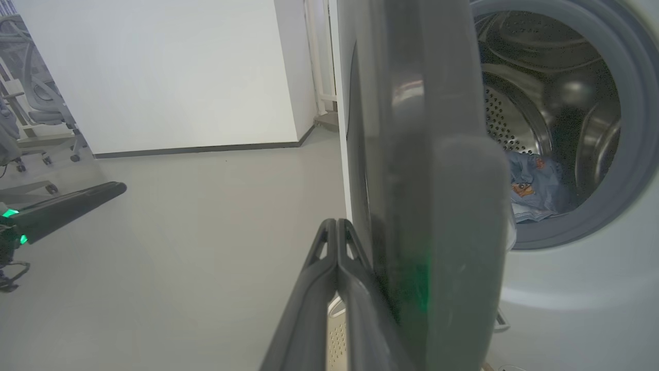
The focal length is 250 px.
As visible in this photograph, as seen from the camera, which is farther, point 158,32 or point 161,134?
point 161,134

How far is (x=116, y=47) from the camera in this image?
4.692 feet

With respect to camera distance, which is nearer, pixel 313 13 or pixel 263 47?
pixel 263 47

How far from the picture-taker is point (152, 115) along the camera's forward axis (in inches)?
64.19

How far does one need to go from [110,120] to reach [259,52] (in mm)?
1170

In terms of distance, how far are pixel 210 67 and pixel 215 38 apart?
0.531ft

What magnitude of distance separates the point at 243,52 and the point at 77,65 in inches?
42.81

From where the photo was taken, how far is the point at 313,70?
190.9cm

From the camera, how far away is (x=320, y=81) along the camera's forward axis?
194.1 cm

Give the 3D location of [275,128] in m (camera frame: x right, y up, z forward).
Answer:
(-0.337, 0.497, 1.598)

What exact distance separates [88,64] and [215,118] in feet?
2.734

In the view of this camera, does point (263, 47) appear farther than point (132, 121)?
No

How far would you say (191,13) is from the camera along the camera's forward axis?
50.85 inches

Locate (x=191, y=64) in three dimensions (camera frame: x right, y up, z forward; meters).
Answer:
(-0.809, 0.837, 1.456)

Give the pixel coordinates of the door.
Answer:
(437, 154)

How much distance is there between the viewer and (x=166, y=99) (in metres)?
1.579

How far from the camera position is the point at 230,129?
1.632 meters

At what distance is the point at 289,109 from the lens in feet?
5.120
